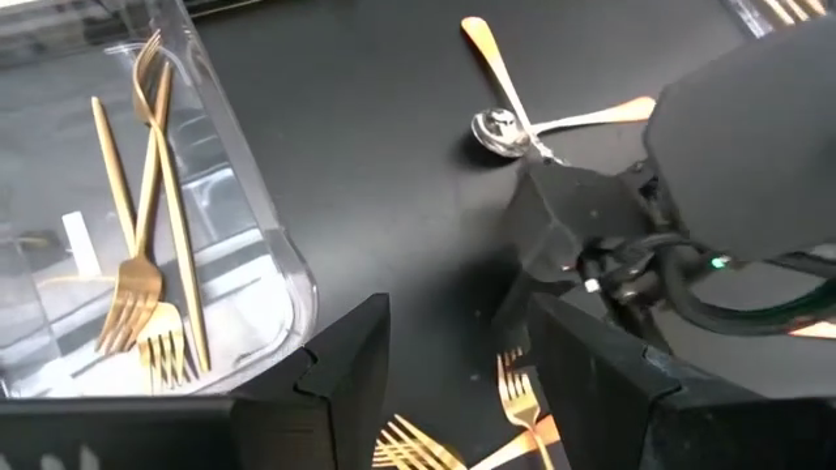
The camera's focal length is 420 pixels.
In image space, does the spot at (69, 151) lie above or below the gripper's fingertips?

Above.

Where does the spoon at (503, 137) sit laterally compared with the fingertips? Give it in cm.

5.0 to the right

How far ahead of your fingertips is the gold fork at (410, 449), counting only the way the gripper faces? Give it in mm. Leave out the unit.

109

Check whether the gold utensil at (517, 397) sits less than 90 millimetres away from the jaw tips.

No.

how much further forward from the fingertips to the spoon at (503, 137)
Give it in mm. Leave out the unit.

228

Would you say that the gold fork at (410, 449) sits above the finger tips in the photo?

No.

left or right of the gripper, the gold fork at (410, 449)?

left

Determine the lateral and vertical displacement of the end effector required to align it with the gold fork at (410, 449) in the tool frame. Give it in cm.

1.8 to the left / 16.1 down

